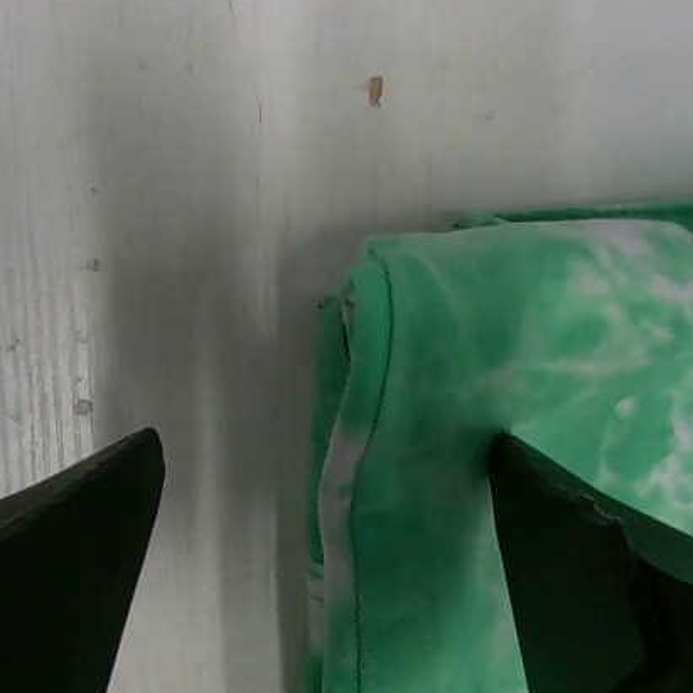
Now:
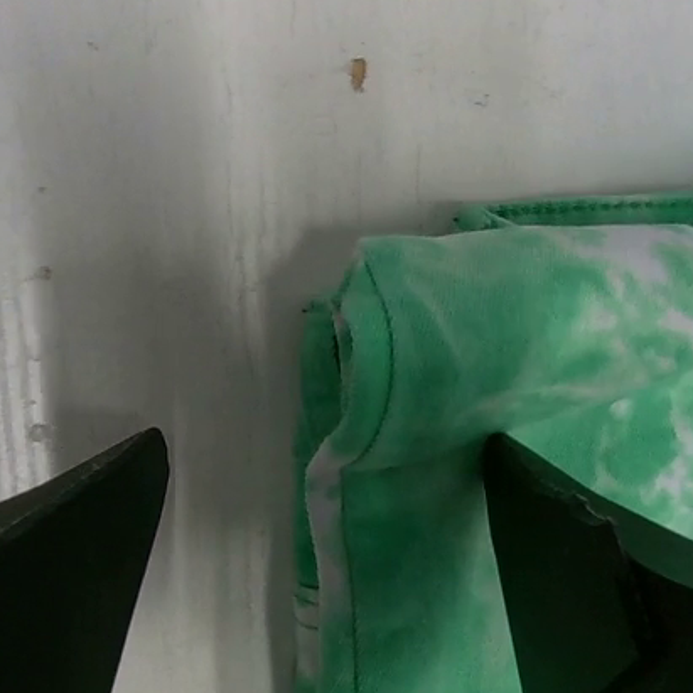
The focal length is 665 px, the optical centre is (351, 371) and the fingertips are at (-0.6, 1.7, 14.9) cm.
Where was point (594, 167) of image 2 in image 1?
[592, 177]
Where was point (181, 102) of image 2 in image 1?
[217, 115]
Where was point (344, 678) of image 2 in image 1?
[348, 662]
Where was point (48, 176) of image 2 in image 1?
[99, 179]
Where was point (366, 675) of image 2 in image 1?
[369, 660]
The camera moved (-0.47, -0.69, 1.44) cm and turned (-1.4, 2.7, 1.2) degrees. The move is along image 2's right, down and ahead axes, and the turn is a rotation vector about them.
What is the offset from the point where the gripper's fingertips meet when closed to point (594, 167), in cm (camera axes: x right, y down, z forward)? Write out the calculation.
Same point in image 1: (592, 177)
Lens distortion: small
Without the rotation = (592, 177) rotated by (1.4, -2.7, -1.2) degrees = (555, 158)
Parallax in x = 555 - 594 = -39 px
Pixels from centre = 555 - 351 = 204 px
Depth = (focal length * move right - pixels from centre * move ahead) / parallax = (665 * (-0.47) - 204 * 1.44) / (-39) = (-312.55 - 293.76) / (-39) = -606.31 / (-39) = 15.5 cm
Right of the camera = (x - centre x) * depth / focal length = (594 - 351) * 15.5 / 665 = 5.7 cm
Down from the camera = (y - centre y) * depth / focal length = (167 - 371) * 15.5 / 665 = -4.8 cm
Offset = (right, down, depth) - fingertips = (5.7, -4.8, 15.5) - (-0.6, 1.7, 14.9) = (6.3, -6.5, 0.6) cm
Between the fingers? no
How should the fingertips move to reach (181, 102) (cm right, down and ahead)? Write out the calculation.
Same point in image 1: (217, 115)
Lens distortion: small
Without the rotation = (217, 115) rotated by (1.4, -2.7, -1.2) degrees = (177, 96)
Parallax in y = 96 - 102 = -6 px, too small to triangulate
Depth by eye ~ 13.5 cm
Right of the camera = (x - centre x) * depth / focal length = (181 - 351) * 13.5 / 665 = -3.5 cm
Down from the camera = (y - centre y) * depth / focal length = (102 - 371) * 13.5 / 665 = -5.5 cm
Offset = (right, down, depth) - fingertips = (-3.5, -5.5, 13.5) - (-0.6, 1.7, 14.9) = (-2.9, -7.2, -1.4) cm
Between the fingers? no
